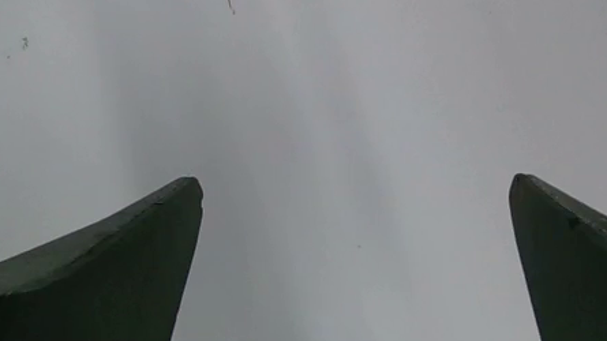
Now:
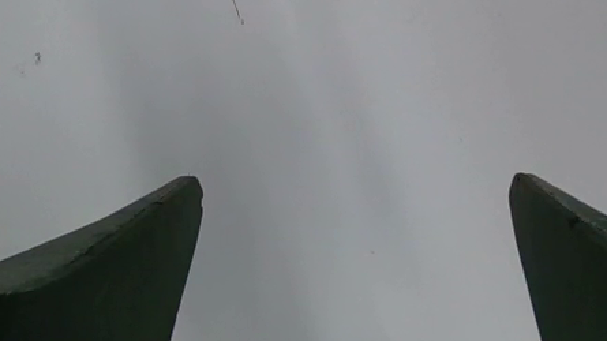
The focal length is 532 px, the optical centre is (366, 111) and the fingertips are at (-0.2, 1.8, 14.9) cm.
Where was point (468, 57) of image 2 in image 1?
[460, 56]
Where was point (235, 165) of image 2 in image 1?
[227, 166]
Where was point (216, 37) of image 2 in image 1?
[208, 32]
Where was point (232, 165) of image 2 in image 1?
[224, 166]
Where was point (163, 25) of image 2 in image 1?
[155, 19]
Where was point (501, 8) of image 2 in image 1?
[493, 7]
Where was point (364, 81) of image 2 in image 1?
[358, 80]
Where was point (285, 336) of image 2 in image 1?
[273, 336]
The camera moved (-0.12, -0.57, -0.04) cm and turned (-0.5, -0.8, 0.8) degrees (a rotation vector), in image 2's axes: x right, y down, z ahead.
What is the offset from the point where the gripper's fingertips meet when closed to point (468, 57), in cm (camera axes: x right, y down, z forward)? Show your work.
Same point in image 1: (460, 56)
Lens distortion: small
Without the rotation = (460, 56) rotated by (0.5, 0.8, -0.8) degrees = (467, 50)
Shift in y = 50 - 57 = -7 px, too small to triangulate
Estimated depth ≈ 36.9 cm
Right of the camera = (x - centre x) · depth / focal length = (468 - 366) · 36.9 / 532 = 7.1 cm
Down from the camera = (y - centre y) · depth / focal length = (57 - 111) · 36.9 / 532 = -3.7 cm
Offset = (right, down, depth) - fingertips = (7.1, -3.7, 36.9) - (-0.2, 1.8, 14.9) = (7.3, -5.5, 22.0) cm
Is that point where the fingertips would close? no
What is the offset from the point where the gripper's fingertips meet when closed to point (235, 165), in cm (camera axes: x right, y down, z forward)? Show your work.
Same point in image 1: (227, 166)
Lens distortion: small
Without the rotation = (227, 166) rotated by (0.5, 0.8, -0.8) degrees = (236, 163)
Shift in y = 163 - 165 = -2 px, too small to triangulate
Estimated depth ≈ 35.0 cm
Right of the camera = (x - centre x) · depth / focal length = (235 - 366) · 35.0 / 532 = -8.6 cm
Down from the camera = (y - centre y) · depth / focal length = (165 - 111) · 35.0 / 532 = 3.6 cm
Offset = (right, down, depth) - fingertips = (-8.6, 3.6, 35.0) - (-0.2, 1.8, 14.9) = (-8.4, 1.8, 20.1) cm
Is that point where the fingertips would close? no
